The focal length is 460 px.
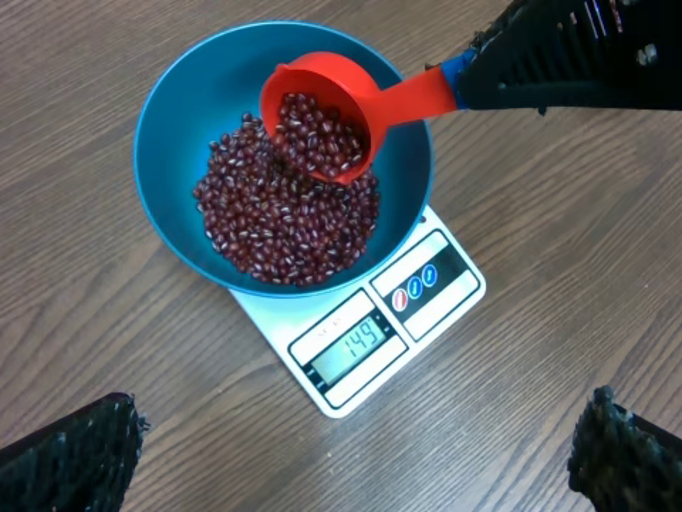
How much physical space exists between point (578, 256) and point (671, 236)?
0.295ft

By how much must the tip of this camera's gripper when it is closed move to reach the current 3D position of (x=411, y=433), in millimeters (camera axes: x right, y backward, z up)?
(46, -232, -93)

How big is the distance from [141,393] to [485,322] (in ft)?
0.830

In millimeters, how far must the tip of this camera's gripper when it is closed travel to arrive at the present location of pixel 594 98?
142

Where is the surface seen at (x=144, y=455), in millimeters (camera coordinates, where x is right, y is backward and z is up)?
(-131, -313, -133)

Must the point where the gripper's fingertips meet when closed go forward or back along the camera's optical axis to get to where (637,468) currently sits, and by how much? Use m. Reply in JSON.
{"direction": "back", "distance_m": 0.020}

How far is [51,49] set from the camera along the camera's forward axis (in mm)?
381

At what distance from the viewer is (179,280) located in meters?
0.342

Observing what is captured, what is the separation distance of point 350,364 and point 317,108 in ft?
0.571

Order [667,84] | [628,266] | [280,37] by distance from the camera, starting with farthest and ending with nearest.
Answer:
[628,266] > [280,37] > [667,84]

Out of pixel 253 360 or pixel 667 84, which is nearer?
pixel 667 84

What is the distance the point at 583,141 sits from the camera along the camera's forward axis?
0.393 metres

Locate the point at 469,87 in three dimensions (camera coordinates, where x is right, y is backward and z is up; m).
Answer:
(0.051, -0.181, 0.067)

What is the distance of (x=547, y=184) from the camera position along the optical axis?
381 millimetres

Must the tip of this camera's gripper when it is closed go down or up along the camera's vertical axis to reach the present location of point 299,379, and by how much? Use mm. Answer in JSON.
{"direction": "down", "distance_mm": 49}

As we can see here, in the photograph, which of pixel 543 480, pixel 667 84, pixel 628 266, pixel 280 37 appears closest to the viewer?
pixel 667 84

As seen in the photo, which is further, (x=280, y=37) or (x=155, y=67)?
(x=155, y=67)

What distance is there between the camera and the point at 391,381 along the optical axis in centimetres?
33.4

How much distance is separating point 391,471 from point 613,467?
0.863ft

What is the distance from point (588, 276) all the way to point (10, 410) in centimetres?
43.2

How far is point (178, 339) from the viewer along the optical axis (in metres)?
0.333

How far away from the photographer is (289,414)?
1.066ft

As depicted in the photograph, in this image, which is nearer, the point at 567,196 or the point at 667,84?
the point at 667,84

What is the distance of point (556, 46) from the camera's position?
15.8 centimetres

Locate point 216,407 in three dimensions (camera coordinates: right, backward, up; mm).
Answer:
(-86, -323, -105)

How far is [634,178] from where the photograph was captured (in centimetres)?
38.8

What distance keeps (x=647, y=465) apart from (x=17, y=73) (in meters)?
0.464
